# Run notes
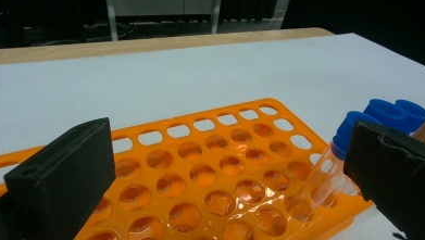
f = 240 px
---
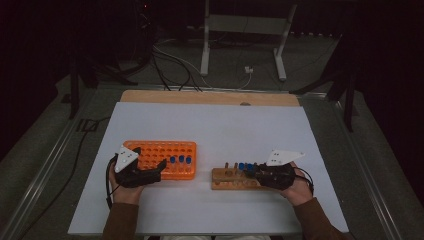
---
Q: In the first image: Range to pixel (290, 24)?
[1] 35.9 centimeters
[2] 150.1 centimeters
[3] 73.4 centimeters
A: [2]
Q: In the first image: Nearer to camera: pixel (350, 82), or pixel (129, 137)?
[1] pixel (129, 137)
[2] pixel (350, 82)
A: [1]
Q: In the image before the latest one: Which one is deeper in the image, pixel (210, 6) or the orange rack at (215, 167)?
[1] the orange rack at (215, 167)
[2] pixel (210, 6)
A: [2]
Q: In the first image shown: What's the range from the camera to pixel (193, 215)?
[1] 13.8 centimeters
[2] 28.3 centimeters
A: [1]
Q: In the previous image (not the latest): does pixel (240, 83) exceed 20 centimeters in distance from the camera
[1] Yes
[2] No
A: [1]
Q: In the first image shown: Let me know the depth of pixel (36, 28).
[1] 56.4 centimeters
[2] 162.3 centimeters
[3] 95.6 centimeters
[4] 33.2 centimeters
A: [2]
